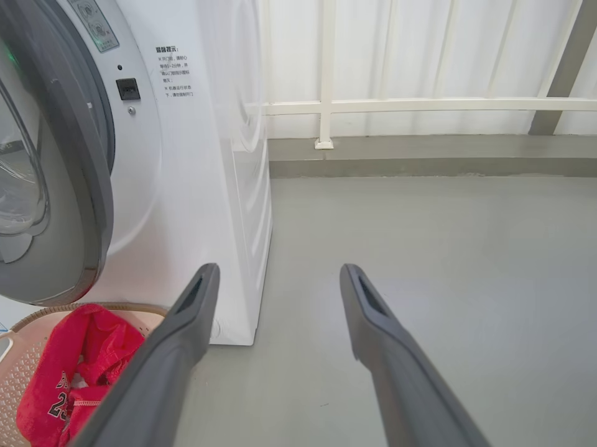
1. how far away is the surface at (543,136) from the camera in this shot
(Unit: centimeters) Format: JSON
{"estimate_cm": 121.8}
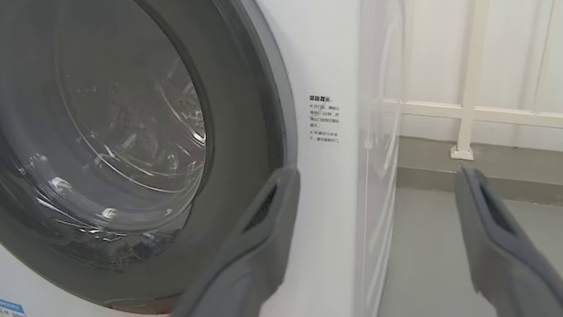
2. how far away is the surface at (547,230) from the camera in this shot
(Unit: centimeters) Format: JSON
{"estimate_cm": 91.1}
